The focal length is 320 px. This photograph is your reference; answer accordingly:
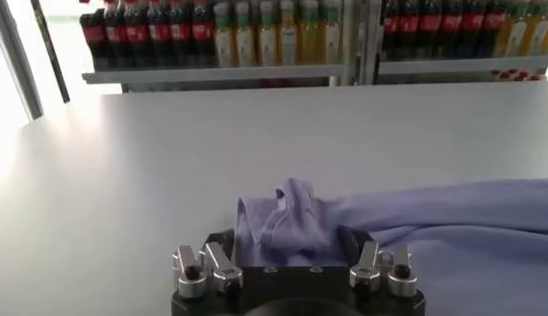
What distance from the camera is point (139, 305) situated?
0.19m

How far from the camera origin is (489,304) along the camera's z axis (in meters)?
0.19

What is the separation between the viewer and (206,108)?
1.644 feet

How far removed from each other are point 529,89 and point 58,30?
195.0cm

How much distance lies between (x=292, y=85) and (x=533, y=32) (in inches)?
33.35

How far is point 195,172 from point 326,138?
0.17 metres

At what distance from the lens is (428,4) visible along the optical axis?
104.3 centimetres

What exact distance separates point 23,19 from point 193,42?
120.0cm

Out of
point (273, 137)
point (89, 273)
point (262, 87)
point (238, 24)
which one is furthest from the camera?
point (262, 87)

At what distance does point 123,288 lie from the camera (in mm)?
203

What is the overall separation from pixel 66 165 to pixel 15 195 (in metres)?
0.06

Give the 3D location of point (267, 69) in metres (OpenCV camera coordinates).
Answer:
(-0.022, -0.298, 1.073)

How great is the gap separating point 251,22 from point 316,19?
21.9 centimetres

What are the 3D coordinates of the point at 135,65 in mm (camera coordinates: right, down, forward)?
(-481, -320, 1081)

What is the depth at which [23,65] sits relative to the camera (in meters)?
1.68

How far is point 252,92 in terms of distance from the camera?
1.849ft

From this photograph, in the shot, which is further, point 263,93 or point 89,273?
point 263,93

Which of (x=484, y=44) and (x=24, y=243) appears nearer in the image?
(x=24, y=243)

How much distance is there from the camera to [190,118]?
0.47 m

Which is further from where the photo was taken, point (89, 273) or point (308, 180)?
point (308, 180)

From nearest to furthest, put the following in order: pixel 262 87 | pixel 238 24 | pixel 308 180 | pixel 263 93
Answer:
pixel 308 180, pixel 263 93, pixel 238 24, pixel 262 87

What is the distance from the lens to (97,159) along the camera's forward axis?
357 millimetres

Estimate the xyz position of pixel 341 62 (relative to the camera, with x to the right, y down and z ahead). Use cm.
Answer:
(23.3, -32.9, 108.9)
